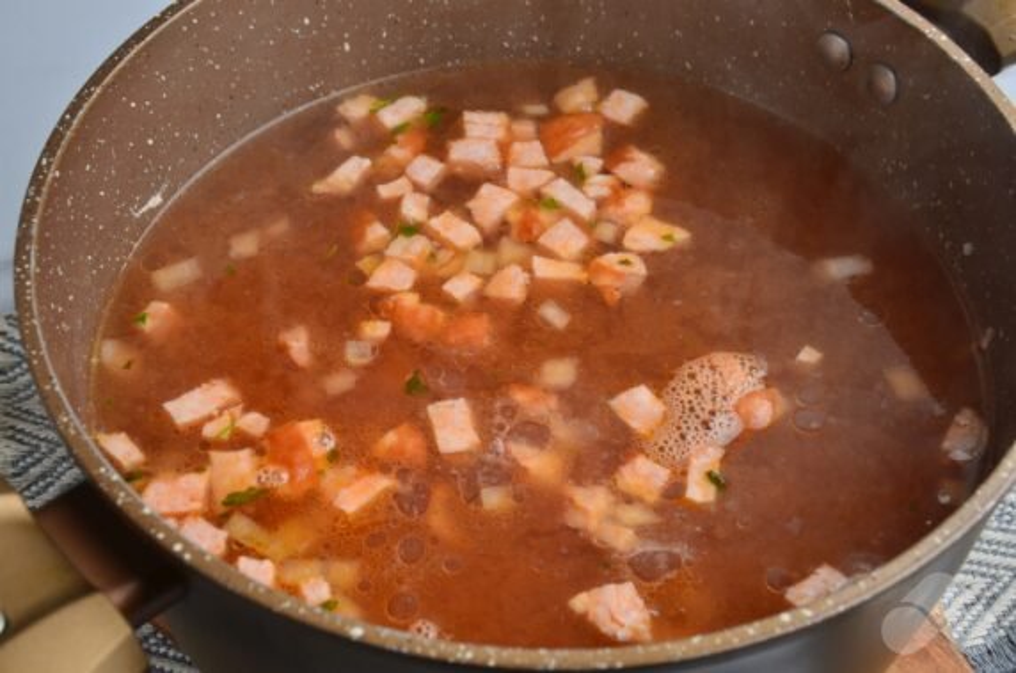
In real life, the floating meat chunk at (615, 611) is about 2 cm long.
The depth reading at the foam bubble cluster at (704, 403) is 52 cm.
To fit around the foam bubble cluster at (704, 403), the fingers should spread 2 cm.
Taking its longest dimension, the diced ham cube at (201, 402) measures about 2 cm.
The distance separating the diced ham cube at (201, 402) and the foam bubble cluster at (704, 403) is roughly 13 cm.
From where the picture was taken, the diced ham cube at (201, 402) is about 52 cm away.
